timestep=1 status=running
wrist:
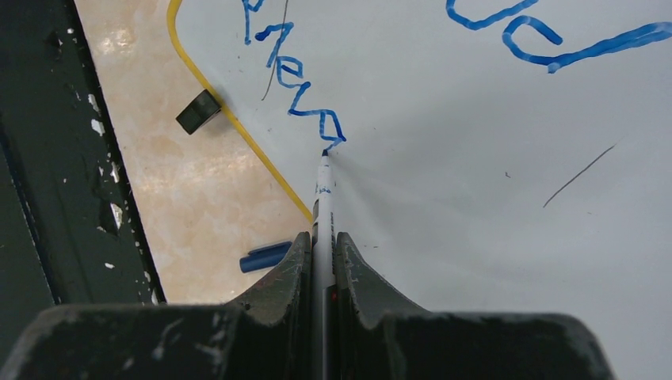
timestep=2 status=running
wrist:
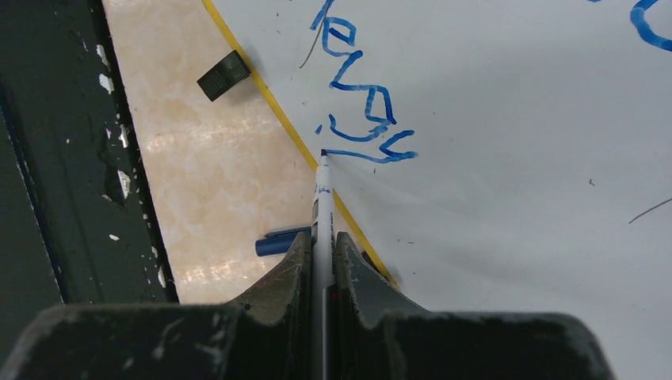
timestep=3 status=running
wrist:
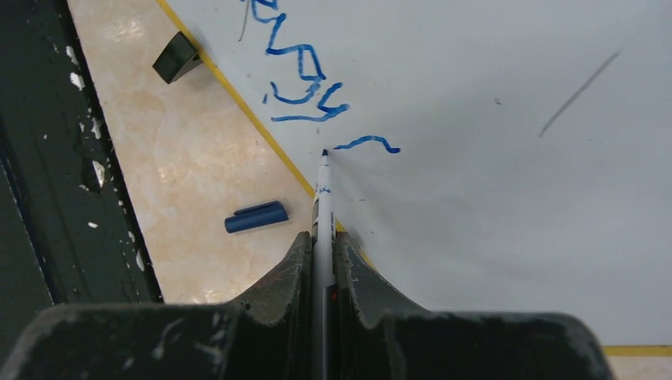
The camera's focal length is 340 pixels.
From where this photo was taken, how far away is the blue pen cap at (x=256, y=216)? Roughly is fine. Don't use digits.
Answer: nine inches
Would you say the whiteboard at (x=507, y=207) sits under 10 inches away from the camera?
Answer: yes
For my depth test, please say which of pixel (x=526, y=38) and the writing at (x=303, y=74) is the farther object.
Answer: the writing at (x=303, y=74)
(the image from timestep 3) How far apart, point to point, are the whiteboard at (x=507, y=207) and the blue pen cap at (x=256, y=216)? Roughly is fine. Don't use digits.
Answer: six inches
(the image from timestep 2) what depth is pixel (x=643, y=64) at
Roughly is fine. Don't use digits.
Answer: four inches
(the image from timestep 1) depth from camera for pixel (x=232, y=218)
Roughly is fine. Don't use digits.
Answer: ten inches
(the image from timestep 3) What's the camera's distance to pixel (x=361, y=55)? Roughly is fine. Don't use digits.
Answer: six inches
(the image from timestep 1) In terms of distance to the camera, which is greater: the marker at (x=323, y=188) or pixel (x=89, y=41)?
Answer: pixel (x=89, y=41)
